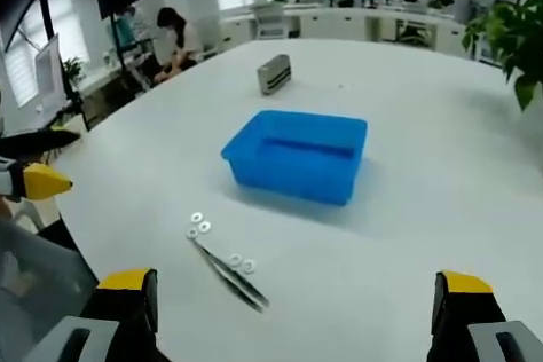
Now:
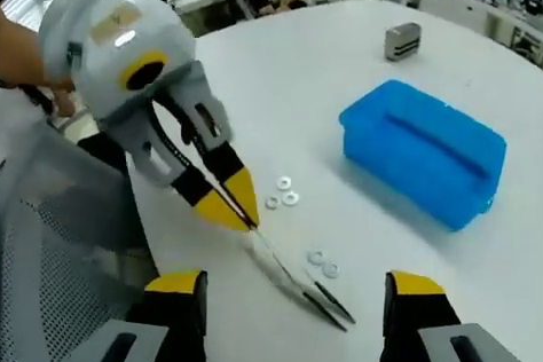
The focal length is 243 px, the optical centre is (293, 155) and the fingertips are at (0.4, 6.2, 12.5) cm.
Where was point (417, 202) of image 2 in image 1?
[304, 196]
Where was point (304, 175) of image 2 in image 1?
[210, 207]
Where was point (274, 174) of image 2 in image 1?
[187, 213]
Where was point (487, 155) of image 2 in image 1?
[351, 138]
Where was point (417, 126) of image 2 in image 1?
[290, 139]
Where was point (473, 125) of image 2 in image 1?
[337, 120]
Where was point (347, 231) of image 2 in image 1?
[253, 236]
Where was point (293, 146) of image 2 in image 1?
[197, 188]
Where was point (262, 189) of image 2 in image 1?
[181, 227]
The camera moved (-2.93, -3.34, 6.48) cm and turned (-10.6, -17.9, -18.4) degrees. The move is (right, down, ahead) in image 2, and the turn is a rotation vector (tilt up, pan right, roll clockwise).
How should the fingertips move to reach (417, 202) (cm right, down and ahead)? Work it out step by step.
Same point in image 1: (304, 196)
Lens distortion: too large to triangulate
Depth by eye: about 21.4 cm
Right of the camera: about 12.2 cm
Down from the camera: about 4.5 cm
Offset = (right, down, depth) - fingertips = (12.2, 4.5, 21.4) - (0.4, 6.2, 12.5) = (11.8, -1.7, 8.9) cm
Between the fingers? no
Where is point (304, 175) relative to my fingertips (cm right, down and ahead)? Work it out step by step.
Same point in image 1: (210, 207)
Lens distortion: small
Corrected for the turn = (210, 207) rotated by (10.6, 17.9, 18.4) degrees = (284, 145)
Parallax in y = 145 - 175 = -30 px
Pixels from centre = 145 - 155 = -10 px
Depth = (focal length * move down - pixels from centre * move ahead) / parallax = (243 * (-3.34) - (-10) * 6.48) / (-30) = (-811.62 - (-64.8)) / (-30) = -746.82 / (-30) = 24.9 cm
Right of the camera = (x - centre x) * depth / focal length = (304 - 293) * 24.9 / 243 = 1.1 cm
Down from the camera = (y - centre y) * depth / focal length = (175 - 155) * 24.9 / 243 = 2.0 cm
Offset = (right, down, depth) - fingertips = (1.1, 2.0, 24.9) - (0.4, 6.2, 12.5) = (0.7, -4.2, 12.4) cm
Between the fingers? no
